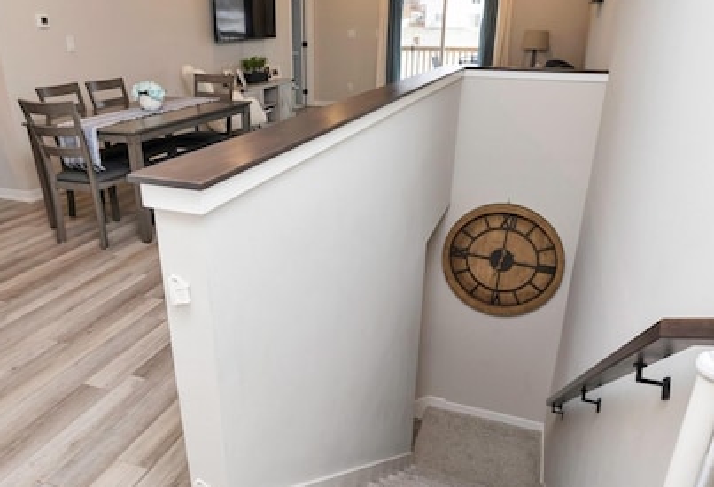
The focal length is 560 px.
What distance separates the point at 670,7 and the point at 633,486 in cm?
158

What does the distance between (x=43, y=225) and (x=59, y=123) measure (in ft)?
2.69

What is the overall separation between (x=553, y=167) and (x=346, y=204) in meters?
2.68

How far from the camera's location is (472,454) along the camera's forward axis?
4785mm

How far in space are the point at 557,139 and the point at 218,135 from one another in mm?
2832

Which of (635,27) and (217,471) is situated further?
(635,27)

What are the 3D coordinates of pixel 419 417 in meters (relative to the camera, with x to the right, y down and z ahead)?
(0.55, 1.60, 5.20)

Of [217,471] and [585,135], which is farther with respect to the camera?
[585,135]

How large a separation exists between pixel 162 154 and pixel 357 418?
2763 mm

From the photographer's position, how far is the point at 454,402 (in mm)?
5403

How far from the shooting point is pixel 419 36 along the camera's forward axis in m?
9.70

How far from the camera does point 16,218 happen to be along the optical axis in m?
4.13

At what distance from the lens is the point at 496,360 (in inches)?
202

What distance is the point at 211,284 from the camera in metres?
1.29

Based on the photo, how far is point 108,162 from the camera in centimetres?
393

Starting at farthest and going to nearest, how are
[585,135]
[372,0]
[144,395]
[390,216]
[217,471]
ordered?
[372,0], [585,135], [390,216], [144,395], [217,471]

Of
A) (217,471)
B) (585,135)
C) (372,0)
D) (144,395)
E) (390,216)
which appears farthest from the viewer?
(372,0)

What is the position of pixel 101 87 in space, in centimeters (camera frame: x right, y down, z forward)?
(-220, -134, 464)

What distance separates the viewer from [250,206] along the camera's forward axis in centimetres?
142

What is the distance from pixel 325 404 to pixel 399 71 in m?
8.25

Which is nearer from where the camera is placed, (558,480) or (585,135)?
(558,480)

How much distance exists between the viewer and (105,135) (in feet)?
12.0

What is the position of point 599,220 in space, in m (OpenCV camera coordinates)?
(1.30, -0.12, 3.25)
